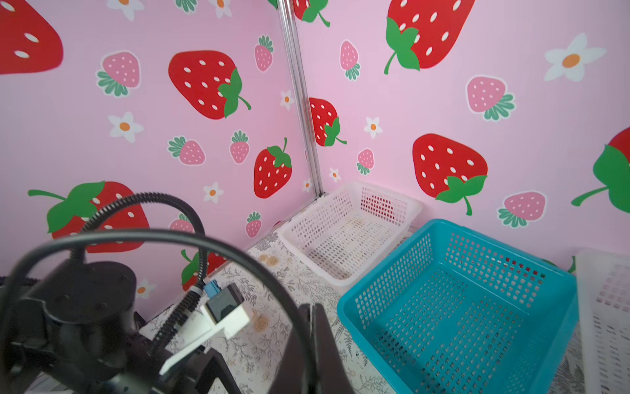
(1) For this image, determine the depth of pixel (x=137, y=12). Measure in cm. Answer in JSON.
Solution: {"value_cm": 48}
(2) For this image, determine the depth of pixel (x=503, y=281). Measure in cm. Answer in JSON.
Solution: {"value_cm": 46}
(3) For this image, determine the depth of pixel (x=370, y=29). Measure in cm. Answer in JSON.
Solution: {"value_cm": 55}
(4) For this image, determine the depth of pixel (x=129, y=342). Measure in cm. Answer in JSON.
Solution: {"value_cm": 23}
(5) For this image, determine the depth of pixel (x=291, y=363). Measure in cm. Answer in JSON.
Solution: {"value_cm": 6}
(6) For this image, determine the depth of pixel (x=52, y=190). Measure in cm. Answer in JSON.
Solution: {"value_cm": 46}
